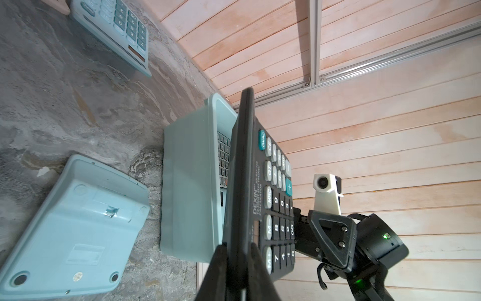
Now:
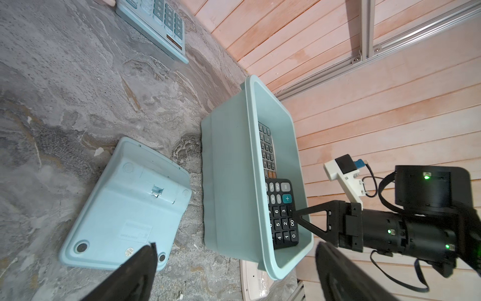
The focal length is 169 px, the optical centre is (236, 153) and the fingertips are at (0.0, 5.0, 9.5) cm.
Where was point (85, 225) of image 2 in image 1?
[24, 255]
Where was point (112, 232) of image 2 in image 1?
[57, 259]
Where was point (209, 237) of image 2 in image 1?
[165, 243]
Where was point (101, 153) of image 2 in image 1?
[46, 172]
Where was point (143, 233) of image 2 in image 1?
[95, 255]
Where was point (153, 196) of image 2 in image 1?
[108, 216]
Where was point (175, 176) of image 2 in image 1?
[132, 193]
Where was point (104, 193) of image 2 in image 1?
[50, 219]
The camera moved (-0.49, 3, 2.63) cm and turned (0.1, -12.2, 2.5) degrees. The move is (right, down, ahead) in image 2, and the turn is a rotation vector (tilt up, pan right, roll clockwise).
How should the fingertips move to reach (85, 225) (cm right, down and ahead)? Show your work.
Match in image 1: (24, 255)
Lens distortion: small
Corrected for the turn = (24, 255) rotated by (-0.1, 12.2, -2.5) degrees = (101, 242)
Disparity in y = 242 - 225 = 17 px
Pixels from centre = 242 - 153 = 89 px
Depth = (focal length * move down - pixels from centre * move ahead) / disparity = (169 * 3 - 89 * 2.63) / 17 = (507 - 234.07) / 17 = 272.93 / 17 = 16.1 cm
Right of the camera ~ -14.5 cm
Down from the camera ~ 6.4 cm
Offset = (right, down, depth) - fingertips = (-14.5, 6.4, 16.1) - (0.0, 5.0, 9.5) = (-14.5, 1.4, 6.6) cm
Is that point where the fingertips would close? no
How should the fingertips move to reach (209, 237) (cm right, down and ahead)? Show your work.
Match in image 1: (165, 243)
Lens distortion: small, but non-square pixels can throw off triangulation
Depth ~ 28.5 cm
Right of the camera ~ -4.6 cm
Down from the camera ~ 13.2 cm
Offset = (right, down, depth) - fingertips = (-4.6, 13.2, 28.5) - (0.0, 5.0, 9.5) = (-4.6, 8.2, 19.0) cm
Is that point where the fingertips would close? no
